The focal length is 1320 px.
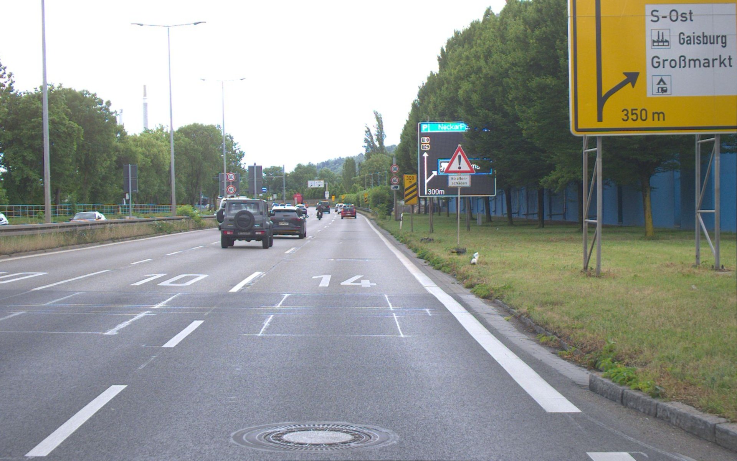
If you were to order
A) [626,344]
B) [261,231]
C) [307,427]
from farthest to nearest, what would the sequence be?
[261,231]
[626,344]
[307,427]

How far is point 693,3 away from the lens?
73.3ft

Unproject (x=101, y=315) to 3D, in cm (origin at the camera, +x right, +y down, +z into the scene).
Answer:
(-348, 117, 1732)

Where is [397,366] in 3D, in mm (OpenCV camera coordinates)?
(292, 1293, 12183)

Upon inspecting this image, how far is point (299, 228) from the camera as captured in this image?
5765 cm

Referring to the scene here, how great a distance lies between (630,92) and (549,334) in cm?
777

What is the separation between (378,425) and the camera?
8.88 meters

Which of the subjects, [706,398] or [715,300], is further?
[715,300]

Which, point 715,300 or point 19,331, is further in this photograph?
point 715,300

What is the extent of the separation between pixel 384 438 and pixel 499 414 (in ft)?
4.12

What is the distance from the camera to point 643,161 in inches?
1727

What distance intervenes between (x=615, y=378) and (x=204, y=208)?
70.2 meters

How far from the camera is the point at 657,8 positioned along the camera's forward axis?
2230 cm

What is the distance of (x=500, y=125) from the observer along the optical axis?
5562cm

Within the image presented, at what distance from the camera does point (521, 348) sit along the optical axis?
13.9 m

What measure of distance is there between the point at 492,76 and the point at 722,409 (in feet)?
162

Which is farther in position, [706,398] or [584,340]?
[584,340]

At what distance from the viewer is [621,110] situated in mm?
22342

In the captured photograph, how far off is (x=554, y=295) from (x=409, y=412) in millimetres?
10184

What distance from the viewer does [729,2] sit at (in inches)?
879

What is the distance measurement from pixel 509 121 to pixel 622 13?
32.6 metres

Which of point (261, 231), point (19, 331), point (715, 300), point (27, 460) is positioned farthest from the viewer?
point (261, 231)

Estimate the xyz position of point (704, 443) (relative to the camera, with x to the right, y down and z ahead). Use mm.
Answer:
(2145, 1371, 8335)
